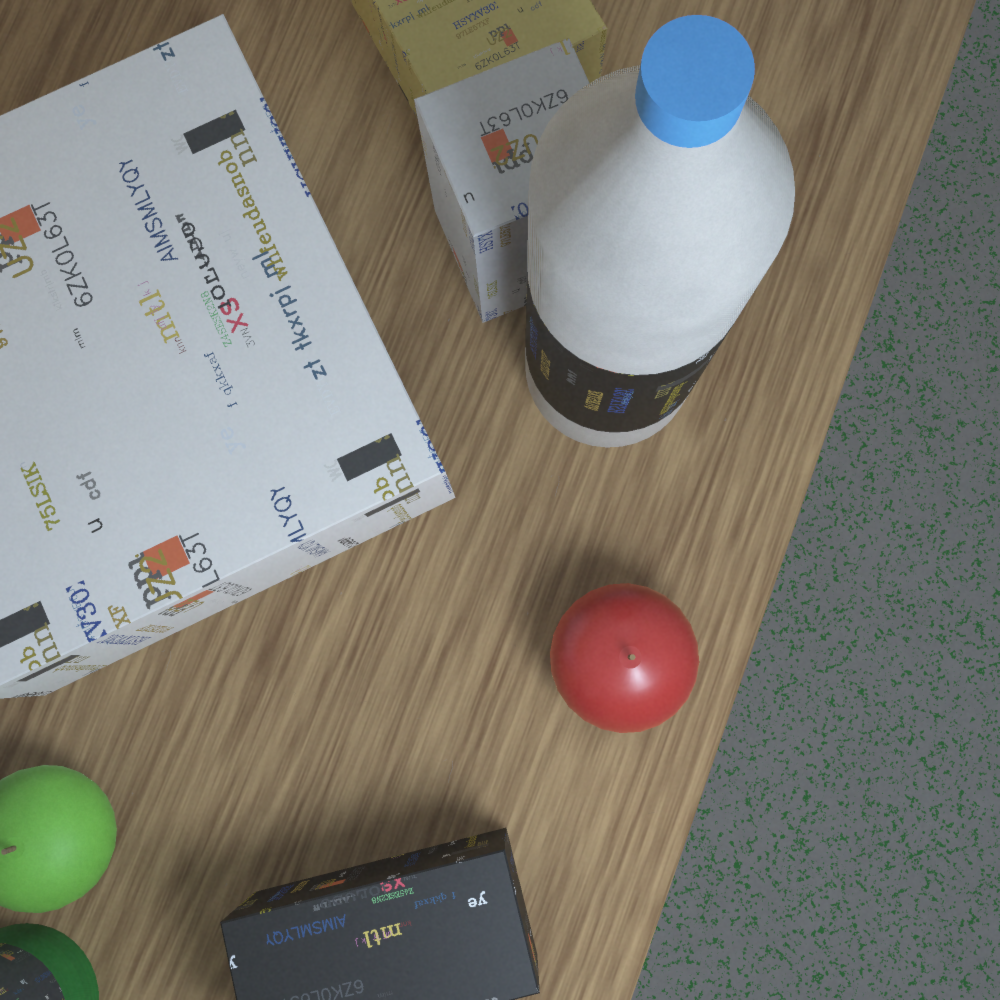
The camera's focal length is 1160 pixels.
the bottle seen at x=649, y=231 or the point at x=122, y=542 in front ... the bottle seen at x=649, y=231
camera range gap the point at x=382, y=748 over the box seen at x=391, y=930 ... 8.0 centimeters
the point at x=986, y=961 distance to camera ... 127.7 centimeters
the point at x=787, y=832 minus the point at x=37, y=867 depth ... 77.4 centimeters
d(the box seen at x=391, y=930, the point at x=117, y=311) ... 30.5 centimeters
the point at x=117, y=311 depth ... 53.5 centimeters
